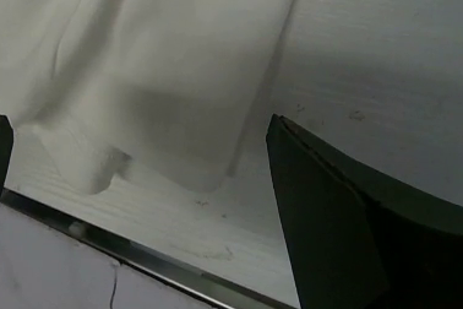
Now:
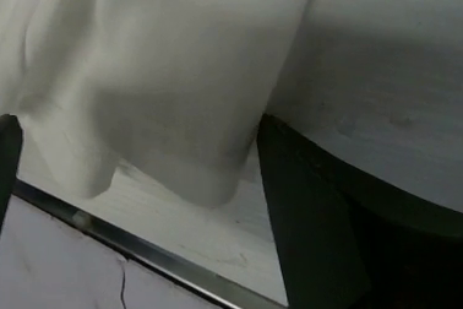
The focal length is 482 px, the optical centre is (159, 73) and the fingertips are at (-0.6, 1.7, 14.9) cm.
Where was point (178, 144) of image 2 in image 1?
[177, 142]
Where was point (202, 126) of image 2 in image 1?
[200, 127]
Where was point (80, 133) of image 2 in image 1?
[90, 135]
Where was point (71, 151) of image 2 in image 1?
[80, 151]
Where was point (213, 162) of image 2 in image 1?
[206, 157]
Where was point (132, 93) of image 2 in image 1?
[140, 102]
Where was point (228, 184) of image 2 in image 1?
[217, 176]
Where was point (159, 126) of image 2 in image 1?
[162, 128]
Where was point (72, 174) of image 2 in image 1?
[81, 171]
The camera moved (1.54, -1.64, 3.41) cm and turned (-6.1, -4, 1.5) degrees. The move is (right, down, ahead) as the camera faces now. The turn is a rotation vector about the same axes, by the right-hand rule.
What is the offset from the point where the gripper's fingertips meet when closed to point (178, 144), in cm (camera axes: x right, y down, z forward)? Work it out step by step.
Same point in image 1: (177, 142)
Lens distortion: small
Without the rotation = (177, 142) rotated by (6.1, 4, -1.5) degrees = (212, 89)
Disparity in y = 89 - 144 = -55 px
Pixels from centre = 89 - 73 = 16 px
Depth = (focal length * move down - pixels from centre * move ahead) / disparity = (482 * (-1.64) - 16 * 3.41) / (-55) = (-790.48 - 54.56) / (-55) = -845.04 / (-55) = 15.4 cm
Right of the camera = (x - centre x) * depth / focal length = (178 - 159) * 15.4 / 482 = 0.6 cm
Down from the camera = (y - centre y) * depth / focal length = (144 - 73) * 15.4 / 482 = 2.3 cm
Offset = (right, down, depth) - fingertips = (0.6, 2.3, 15.4) - (-0.6, 1.7, 14.9) = (1.2, 0.6, 0.5) cm
Between the fingers? yes
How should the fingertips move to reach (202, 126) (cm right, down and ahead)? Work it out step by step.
Same point in image 1: (200, 127)
Lens distortion: small
Without the rotation = (200, 127) rotated by (6.1, 4, -1.5) degrees = (235, 74)
Disparity in y = 74 - 126 = -52 px
Pixels from centre = 74 - 73 = 1 px
Depth = (focal length * move down - pixels from centre * move ahead) / disparity = (482 * (-1.64) - 1 * 3.41) / (-52) = (-790.48 - 3.41) / (-52) = -793.89 / (-52) = 15.3 cm
Right of the camera = (x - centre x) * depth / focal length = (202 - 159) * 15.3 / 482 = 1.4 cm
Down from the camera = (y - centre y) * depth / focal length = (126 - 73) * 15.3 / 482 = 1.7 cm
Offset = (right, down, depth) - fingertips = (1.4, 1.7, 15.3) - (-0.6, 1.7, 14.9) = (2.0, 0.0, 0.4) cm
Between the fingers? yes
